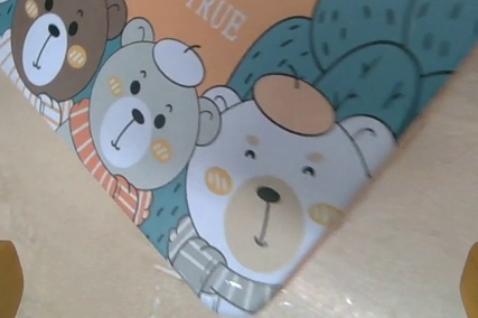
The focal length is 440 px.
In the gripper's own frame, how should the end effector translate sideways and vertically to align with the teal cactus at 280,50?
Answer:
0.8 centimeters to the right; 3.8 centimeters up
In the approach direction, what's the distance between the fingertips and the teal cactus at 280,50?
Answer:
3.3 centimeters
